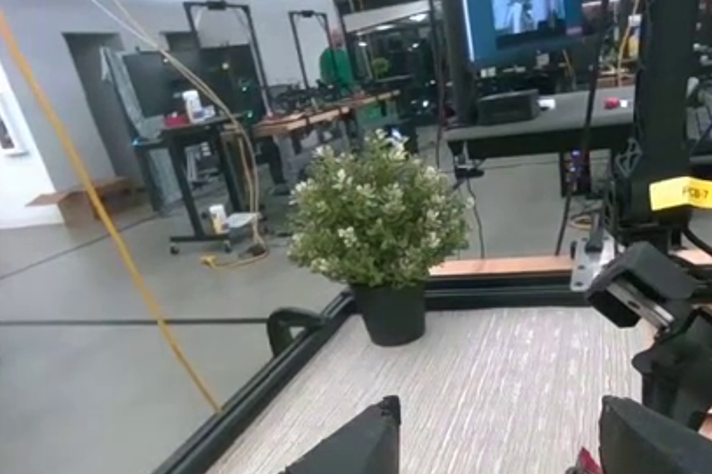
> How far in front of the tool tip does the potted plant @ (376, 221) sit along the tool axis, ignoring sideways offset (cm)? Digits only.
43.3
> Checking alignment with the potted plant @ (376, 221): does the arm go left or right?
left
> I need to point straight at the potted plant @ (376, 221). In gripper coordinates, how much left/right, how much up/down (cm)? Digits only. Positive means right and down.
-7.2, 4.4
